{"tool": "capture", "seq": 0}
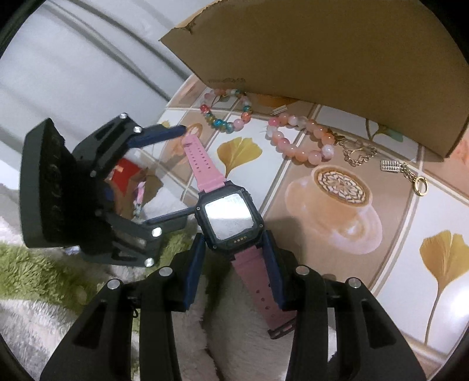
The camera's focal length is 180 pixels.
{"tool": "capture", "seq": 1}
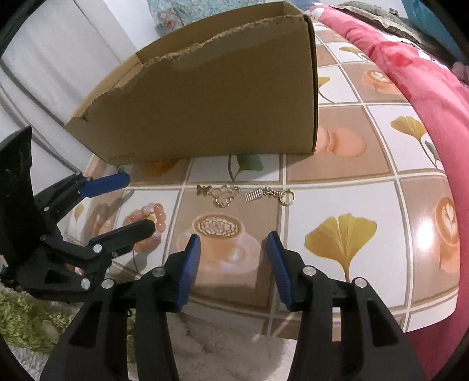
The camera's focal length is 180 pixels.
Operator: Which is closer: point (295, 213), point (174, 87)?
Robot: Point (174, 87).
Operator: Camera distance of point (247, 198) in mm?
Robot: Approx. 147 mm.
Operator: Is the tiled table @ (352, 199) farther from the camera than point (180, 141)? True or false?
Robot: False.
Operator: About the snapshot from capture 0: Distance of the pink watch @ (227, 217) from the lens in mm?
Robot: Approx. 113 mm.
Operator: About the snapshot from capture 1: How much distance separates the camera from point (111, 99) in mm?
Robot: Approx. 111 mm.
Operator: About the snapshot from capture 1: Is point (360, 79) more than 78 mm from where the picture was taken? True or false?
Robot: True.
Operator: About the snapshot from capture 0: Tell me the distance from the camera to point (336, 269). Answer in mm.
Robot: Approx. 77 mm.
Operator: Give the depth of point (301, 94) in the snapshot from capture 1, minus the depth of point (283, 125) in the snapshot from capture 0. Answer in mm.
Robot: -35 mm.
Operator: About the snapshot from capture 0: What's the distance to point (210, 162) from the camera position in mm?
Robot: Approx. 146 mm.
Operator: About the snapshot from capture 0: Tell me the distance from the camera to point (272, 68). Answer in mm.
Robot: Approx. 123 mm.
